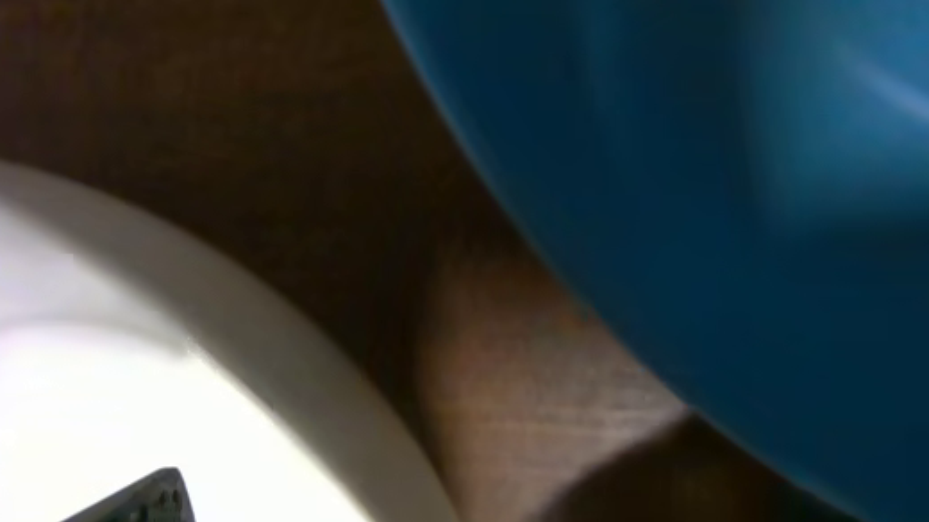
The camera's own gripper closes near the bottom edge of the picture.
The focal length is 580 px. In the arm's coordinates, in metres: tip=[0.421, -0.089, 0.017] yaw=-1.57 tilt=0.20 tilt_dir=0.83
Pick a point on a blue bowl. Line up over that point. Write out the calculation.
Blue bowl: pixel (760, 183)
Spot straight below the gripper: (485, 430)
Gap right in the picture ≈ 0.044 m
Gap up in the picture ≈ 0.050 m
Picture right, in the arm's axes = (cos(yaw), sin(yaw)) = (cos(-1.57), sin(-1.57)) = (0.001, -1.000)
Picture up, in the arm's axes = (-sin(yaw), cos(yaw)) = (1.000, 0.001)
Move = gap right × picture right + gap up × picture up = 0.044 × (0.001, -1.000) + 0.050 × (1.000, 0.001) = (0.050, -0.044) m
Goal = tip + move = (0.421, -0.089) + (0.050, -0.044) = (0.471, -0.133) m
Length of the move = √(0.050² + (-0.044)²) = 0.067 m
Lined up before the move (within 0.02 m)? 0.067 ≥ 0.02, so no
